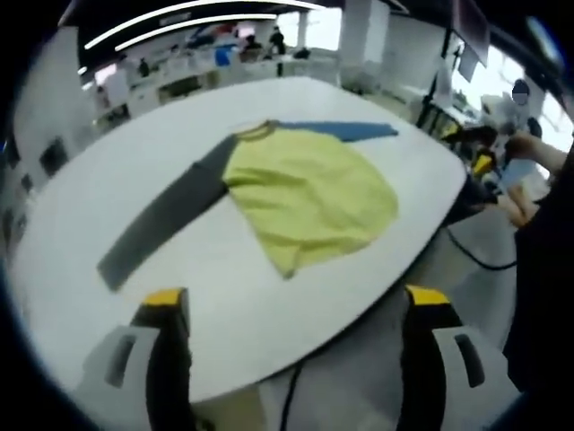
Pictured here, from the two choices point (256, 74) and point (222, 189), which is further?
point (256, 74)

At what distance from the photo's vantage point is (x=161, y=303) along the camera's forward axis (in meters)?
0.075

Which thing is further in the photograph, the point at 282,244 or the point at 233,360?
the point at 282,244

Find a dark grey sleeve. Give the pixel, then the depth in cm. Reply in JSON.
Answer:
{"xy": [156, 224], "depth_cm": 28.4}

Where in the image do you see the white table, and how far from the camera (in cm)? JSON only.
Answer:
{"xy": [224, 296], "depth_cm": 22.6}

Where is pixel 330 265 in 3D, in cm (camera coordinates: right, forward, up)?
(5.4, 26.8, -8.1)

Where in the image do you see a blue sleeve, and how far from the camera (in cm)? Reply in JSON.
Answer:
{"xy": [346, 132], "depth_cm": 53.8}

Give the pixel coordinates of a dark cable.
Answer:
[472, 256]

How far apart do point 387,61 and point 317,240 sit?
558.3 centimetres

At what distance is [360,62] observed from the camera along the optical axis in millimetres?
2797

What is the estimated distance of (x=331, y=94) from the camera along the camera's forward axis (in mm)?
826

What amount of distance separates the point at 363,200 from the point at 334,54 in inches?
121.08

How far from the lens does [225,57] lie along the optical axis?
162.2 centimetres

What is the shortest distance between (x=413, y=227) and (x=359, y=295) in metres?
0.187

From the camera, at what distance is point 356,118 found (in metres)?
0.637

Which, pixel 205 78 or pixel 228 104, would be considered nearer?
pixel 228 104

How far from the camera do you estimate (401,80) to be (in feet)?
11.380

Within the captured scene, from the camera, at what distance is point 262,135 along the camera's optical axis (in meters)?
0.489

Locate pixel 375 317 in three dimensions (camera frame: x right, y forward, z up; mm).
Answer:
(114, 220, -150)

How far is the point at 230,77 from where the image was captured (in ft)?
5.843

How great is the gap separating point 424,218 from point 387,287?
193 mm
